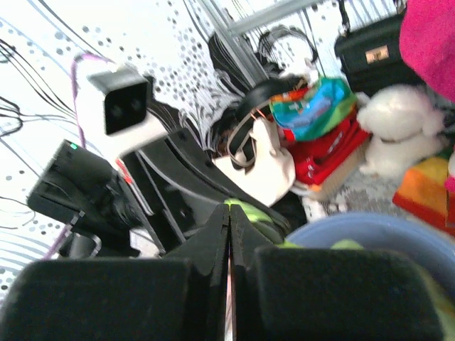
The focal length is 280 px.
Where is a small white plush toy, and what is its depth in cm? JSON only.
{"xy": [402, 118], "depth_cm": 52.0}
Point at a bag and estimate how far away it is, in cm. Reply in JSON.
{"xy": [373, 67], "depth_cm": 53.6}
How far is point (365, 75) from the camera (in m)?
0.568
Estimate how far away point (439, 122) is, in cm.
52.1
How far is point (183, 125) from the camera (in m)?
0.803
